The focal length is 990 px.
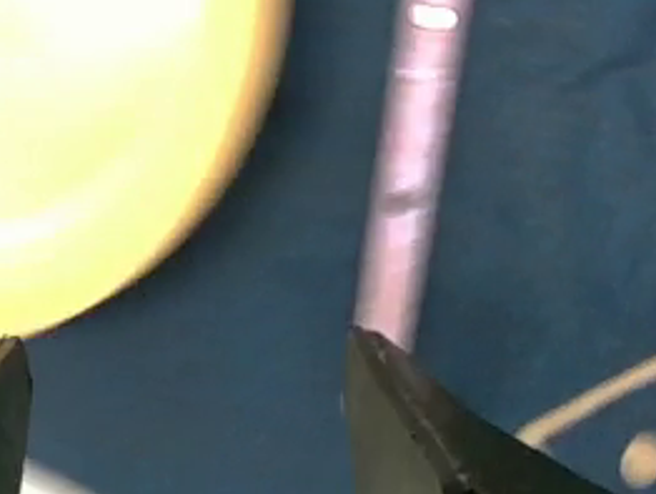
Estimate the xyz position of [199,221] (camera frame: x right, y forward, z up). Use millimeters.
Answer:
(-38, 285, 7)

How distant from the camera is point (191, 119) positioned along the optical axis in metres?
0.278

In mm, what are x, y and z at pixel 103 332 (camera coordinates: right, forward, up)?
(-68, 297, -26)

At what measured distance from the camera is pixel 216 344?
29.1 cm

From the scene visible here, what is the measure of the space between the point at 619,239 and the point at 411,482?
0.587ft

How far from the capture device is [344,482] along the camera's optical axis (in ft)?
0.949

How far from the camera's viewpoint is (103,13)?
11.07 inches

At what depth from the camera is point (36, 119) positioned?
290 mm

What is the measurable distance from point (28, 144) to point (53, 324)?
0.056 metres

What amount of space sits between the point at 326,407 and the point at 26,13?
0.146 metres

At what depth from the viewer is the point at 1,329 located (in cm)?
27.8

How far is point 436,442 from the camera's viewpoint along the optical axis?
3.93 inches

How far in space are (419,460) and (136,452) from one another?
22.0cm

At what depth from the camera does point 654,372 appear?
0.268 meters

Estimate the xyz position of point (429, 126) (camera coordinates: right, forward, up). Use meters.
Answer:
(0.026, 0.268, 0.032)

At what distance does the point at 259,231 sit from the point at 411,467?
18.7cm

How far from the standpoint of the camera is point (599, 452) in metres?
0.273

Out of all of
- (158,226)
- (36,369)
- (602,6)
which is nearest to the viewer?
(602,6)

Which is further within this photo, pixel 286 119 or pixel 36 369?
pixel 36 369

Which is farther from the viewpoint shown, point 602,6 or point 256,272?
point 256,272

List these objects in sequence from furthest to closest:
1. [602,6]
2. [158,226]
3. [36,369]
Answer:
[36,369]
[158,226]
[602,6]

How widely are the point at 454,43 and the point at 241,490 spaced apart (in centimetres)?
14.2
